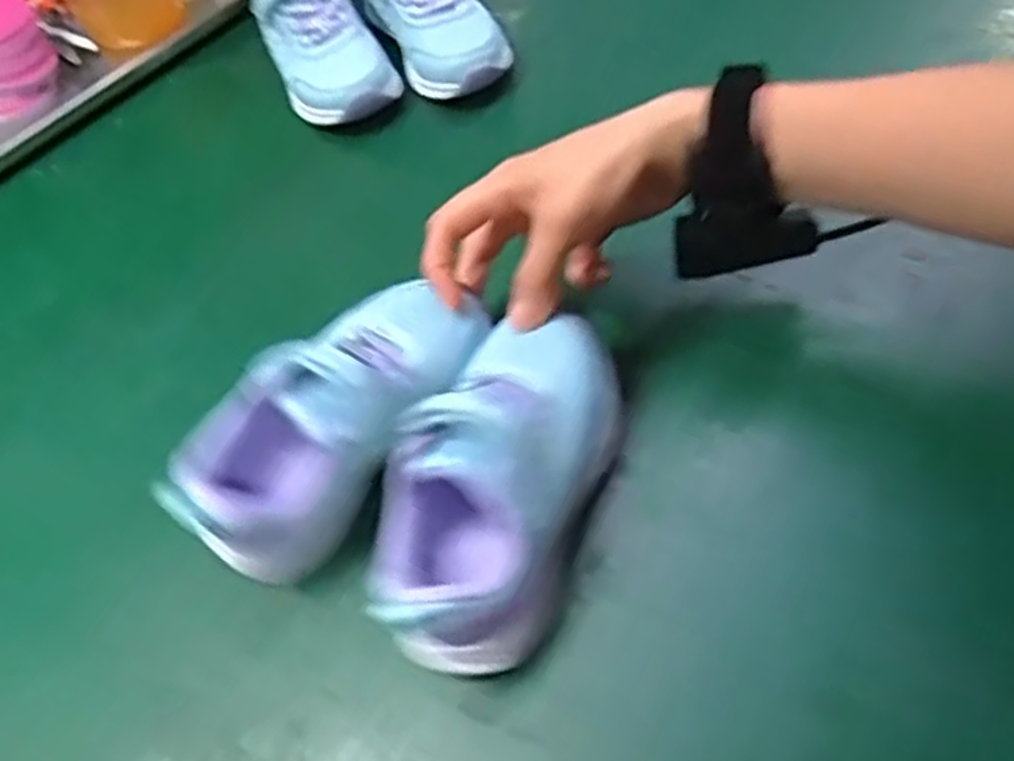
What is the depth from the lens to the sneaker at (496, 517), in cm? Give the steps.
Edge pixels: (563, 314), (427, 669)
True size across the view ~ 16.5 cm
Size in the image = sqrt((563 - 427)**2 + (669 - 314)**2) = 380 px
Focal length ~ 900 px
Distance = focal length * true size / size in the image = 900 * 16.5 / 380 = 39.1 cm
